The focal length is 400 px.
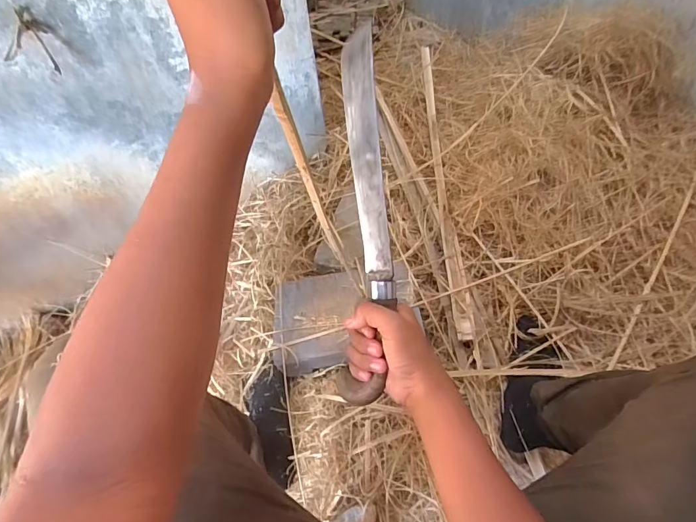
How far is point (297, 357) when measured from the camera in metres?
0.731

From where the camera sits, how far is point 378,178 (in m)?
0.419

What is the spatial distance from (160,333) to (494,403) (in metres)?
0.635

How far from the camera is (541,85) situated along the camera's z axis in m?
0.867

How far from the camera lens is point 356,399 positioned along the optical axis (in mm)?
432

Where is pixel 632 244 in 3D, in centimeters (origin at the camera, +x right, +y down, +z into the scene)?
(51.6, -3.0, 72.5)

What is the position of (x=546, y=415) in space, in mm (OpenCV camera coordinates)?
(281, 219, 566)

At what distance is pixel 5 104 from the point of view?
2.021 ft

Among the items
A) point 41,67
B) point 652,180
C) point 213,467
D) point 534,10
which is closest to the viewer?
point 213,467

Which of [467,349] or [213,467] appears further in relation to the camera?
[467,349]

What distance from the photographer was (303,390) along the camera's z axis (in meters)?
0.764

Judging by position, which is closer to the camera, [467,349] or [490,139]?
[467,349]

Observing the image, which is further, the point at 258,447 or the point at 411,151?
the point at 411,151

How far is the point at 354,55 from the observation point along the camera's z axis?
42.4 cm

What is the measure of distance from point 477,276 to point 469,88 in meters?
0.584

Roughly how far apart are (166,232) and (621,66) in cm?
98.2

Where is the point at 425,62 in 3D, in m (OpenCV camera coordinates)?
(0.216, -0.554, 1.116)

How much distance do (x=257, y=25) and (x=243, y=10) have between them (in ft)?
0.038

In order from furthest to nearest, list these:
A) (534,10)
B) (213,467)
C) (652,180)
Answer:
(534,10) → (652,180) → (213,467)

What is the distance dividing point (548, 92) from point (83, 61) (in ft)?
2.876

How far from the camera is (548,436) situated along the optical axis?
0.576 meters

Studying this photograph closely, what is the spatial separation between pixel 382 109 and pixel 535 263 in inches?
20.21

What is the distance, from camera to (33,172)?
0.700 metres
